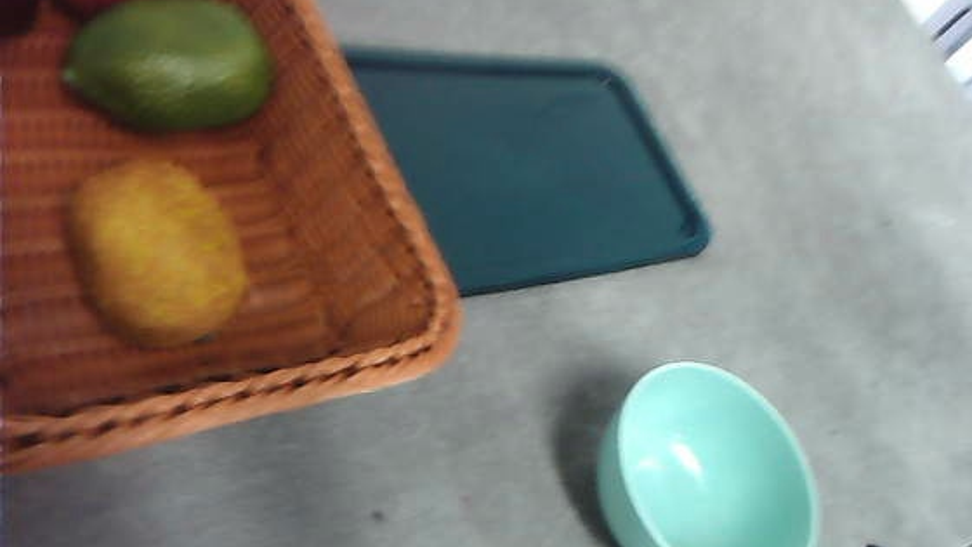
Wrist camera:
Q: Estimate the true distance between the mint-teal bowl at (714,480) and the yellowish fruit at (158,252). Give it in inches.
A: About 11.5in.
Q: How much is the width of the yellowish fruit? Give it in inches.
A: I'd estimate 2.3in.
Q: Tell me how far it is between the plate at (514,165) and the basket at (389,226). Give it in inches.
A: Roughly 6.4in in a straight line.
